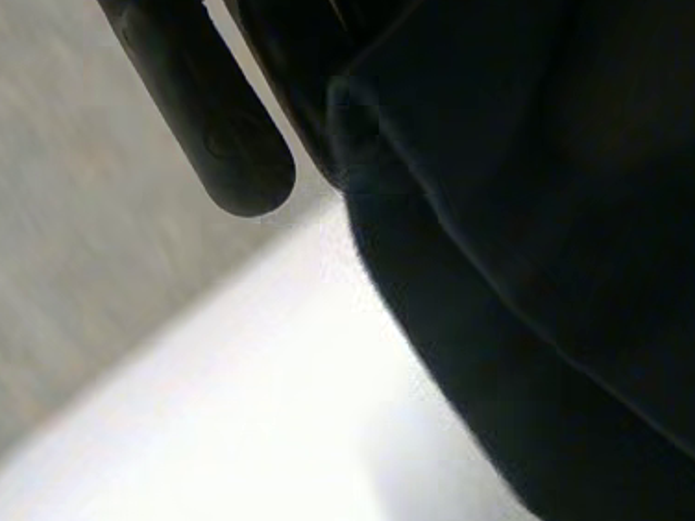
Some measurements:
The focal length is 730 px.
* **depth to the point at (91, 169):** 60.4 cm.
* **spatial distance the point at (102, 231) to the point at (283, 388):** 24.5 cm.
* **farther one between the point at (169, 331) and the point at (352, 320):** The point at (169, 331).
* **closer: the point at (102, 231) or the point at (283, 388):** The point at (283, 388).
